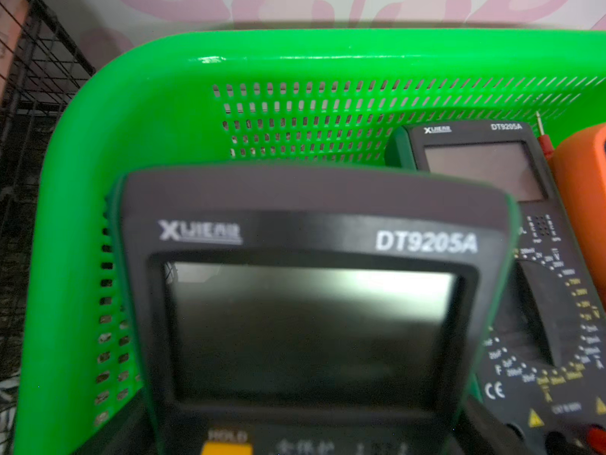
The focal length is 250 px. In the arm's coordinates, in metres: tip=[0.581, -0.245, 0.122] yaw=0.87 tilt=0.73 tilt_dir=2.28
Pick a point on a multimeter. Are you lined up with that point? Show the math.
Multimeter: at (554, 380)
Where the gripper would land if lowered vertically: (299, 365)
Error right in the picture ≈ 0.110 m
Error up in the picture ≈ -0.008 m
Picture right, in the arm's axes = (cos(yaw), sin(yaw)) = (cos(0.87), sin(0.87)) = (0.645, 0.764)
Picture up, in the arm's axes = (-sin(yaw), cos(yaw)) = (-0.764, 0.645)
Move = error right * picture right + error up * picture up = 0.110 * (0.645, 0.764) + (-0.008) * (-0.764, 0.645) = (0.077, 0.079) m
Target = tip + move = (0.581, -0.245) + (0.077, 0.079) = (0.658, -0.166) m
Distance to move = sqrt(0.077^2 + 0.079^2) = 0.110 m
Lined up (within 0.02 m)? 0.110 >= 0.02, so no
